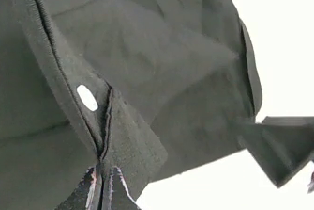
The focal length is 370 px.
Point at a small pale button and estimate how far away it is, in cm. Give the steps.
Position in the image: (87, 97)
Edge pixels: (79, 85), (95, 110)
Size in pixels = √((95 - 79)² + (110 - 85)²) = 30 px
Real size ≈ 1.2 cm
Depth = focal length × real size / size in pixels = 370 × 1.2 / 30 = 14.8 cm
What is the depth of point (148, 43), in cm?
44.0
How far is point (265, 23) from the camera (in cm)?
59.1
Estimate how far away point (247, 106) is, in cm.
55.2
